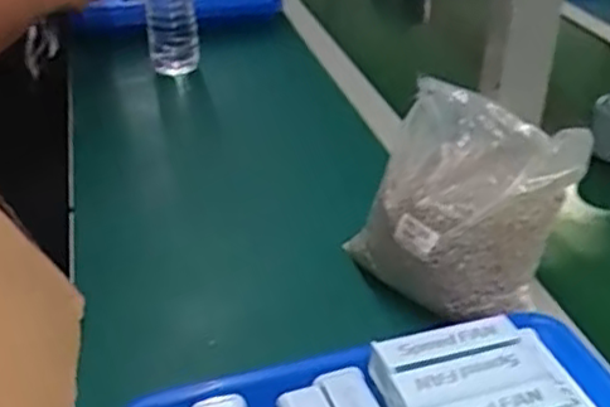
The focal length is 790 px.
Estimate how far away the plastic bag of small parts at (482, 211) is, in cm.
63.0
